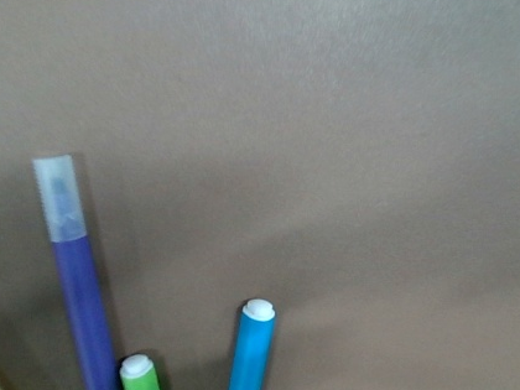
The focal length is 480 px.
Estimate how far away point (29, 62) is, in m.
0.195
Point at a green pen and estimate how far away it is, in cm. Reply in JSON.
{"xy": [140, 380], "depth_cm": 22.4}
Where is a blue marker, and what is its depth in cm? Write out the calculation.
Position in the image: (55, 171)
Edges: (63, 287), (96, 280)
Size in the image = √((96 - 63)² + (287 - 280)²) = 34 px
Physical size ≈ 1.4 cm
Depth = focal length × physical size / size in the image = 480 × 1.4 / 34 = 19.8 cm
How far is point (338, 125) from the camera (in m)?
0.213
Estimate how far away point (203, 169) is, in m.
0.213
